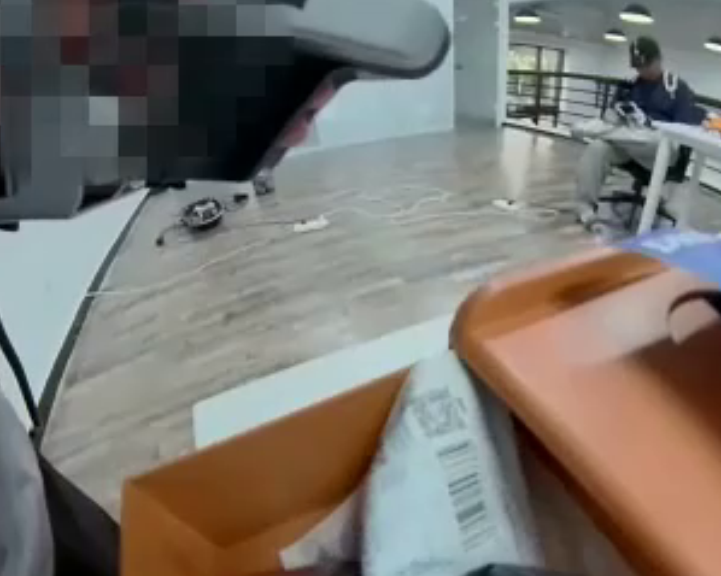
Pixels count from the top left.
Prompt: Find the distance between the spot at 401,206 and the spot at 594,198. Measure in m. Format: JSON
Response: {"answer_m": 1.326}

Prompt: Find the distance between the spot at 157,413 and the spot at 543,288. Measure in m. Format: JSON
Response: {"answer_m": 1.509}

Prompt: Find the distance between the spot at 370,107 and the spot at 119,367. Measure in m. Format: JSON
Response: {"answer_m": 4.699}

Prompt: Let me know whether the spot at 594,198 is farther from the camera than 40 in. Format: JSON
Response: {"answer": true}

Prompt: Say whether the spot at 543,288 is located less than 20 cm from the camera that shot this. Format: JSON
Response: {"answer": true}

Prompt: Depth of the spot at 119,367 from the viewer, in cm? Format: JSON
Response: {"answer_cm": 159.2}

